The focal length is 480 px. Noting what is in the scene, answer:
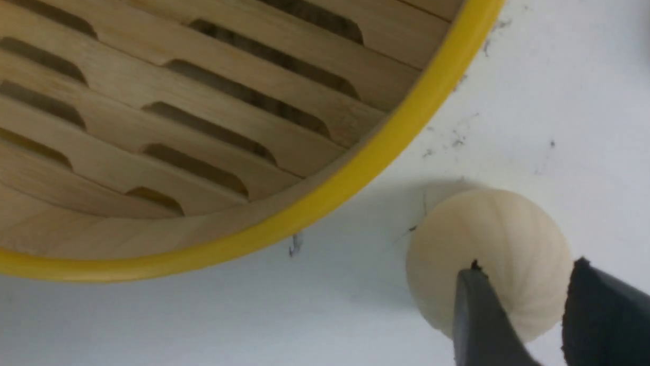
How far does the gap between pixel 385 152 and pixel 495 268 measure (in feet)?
0.195

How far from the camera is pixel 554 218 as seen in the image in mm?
171

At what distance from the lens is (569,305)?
10.5 centimetres

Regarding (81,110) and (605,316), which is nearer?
(605,316)

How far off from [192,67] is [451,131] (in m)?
0.089

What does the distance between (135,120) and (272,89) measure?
45 millimetres

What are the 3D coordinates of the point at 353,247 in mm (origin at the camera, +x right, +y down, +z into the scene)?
(11, 25, 189)

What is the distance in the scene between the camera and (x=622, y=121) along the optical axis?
0.515ft

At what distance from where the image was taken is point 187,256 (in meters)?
0.119

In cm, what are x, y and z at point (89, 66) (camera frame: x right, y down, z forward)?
(-7.3, -3.6, 15.2)

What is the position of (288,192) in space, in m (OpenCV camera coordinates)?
(-0.011, 0.003, 0.140)

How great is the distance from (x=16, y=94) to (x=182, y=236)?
7.8cm

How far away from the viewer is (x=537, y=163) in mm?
166

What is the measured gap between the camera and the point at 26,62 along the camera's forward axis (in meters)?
0.154

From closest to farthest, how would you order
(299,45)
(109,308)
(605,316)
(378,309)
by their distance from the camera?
1. (605,316)
2. (299,45)
3. (378,309)
4. (109,308)

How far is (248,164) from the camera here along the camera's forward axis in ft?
0.494

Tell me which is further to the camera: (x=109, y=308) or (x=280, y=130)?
(x=109, y=308)

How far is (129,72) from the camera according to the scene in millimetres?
151

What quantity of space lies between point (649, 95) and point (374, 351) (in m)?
0.138

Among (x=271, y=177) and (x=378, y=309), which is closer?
(x=271, y=177)

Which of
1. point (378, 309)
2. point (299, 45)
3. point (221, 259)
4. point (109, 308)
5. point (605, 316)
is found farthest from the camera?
point (109, 308)

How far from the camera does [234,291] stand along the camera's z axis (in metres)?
0.206

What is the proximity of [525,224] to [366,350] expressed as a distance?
0.094 metres
